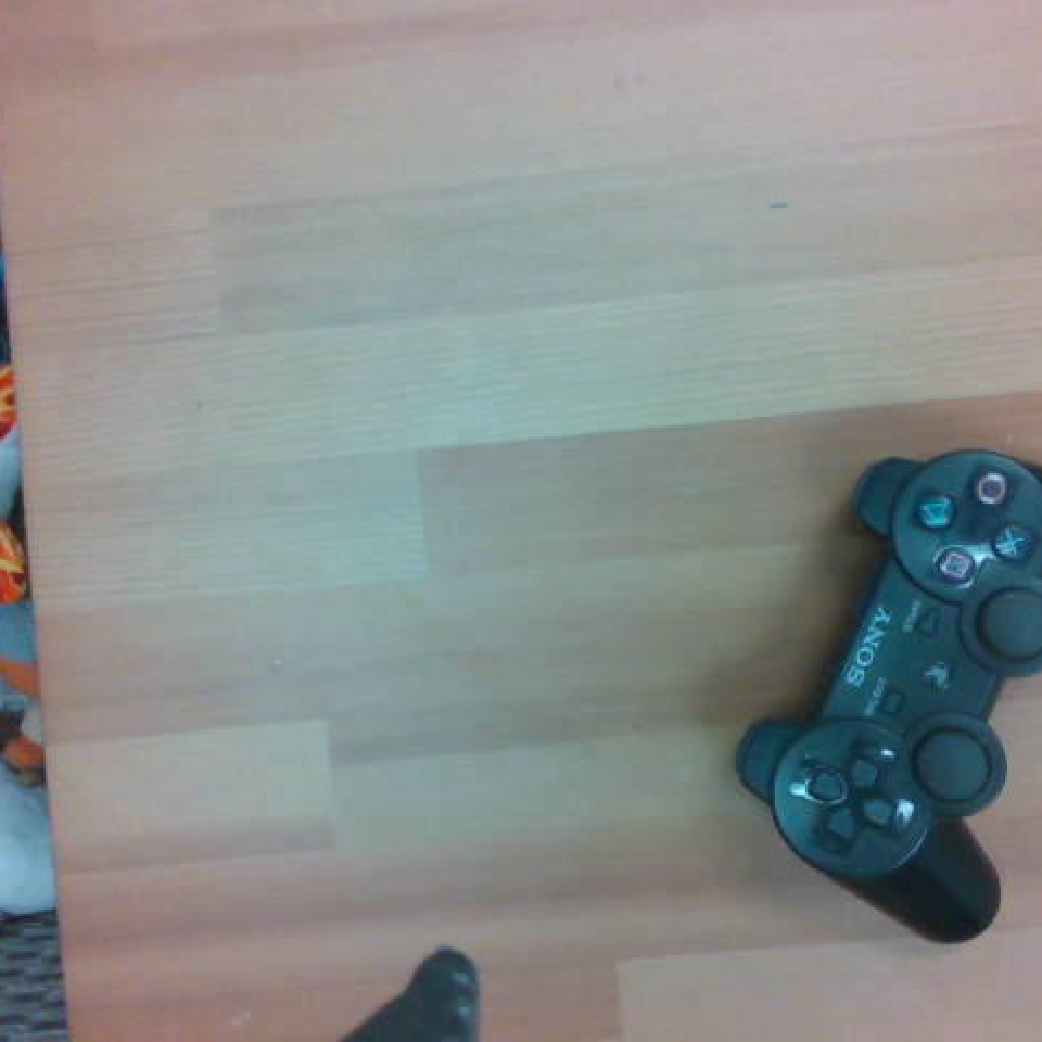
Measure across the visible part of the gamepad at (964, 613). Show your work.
Real size ≈ 13.1 cm
Opposite edges: (844, 883), (1030, 467)
Apparent size = √((1030 - 844)² + (883 - 467)²) = 456 px
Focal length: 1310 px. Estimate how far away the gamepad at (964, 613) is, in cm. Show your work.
Distance = focal length · real size / apparent size = 1310 · 13.1 / 456 = 37.6 cm
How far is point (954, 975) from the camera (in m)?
0.423
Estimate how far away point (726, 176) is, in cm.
42.8
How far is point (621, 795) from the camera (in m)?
0.427
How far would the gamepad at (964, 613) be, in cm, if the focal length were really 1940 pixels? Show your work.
Distance = focal length · real size / apparent size = 1940 · 13.1 / 456 = 55.7 cm
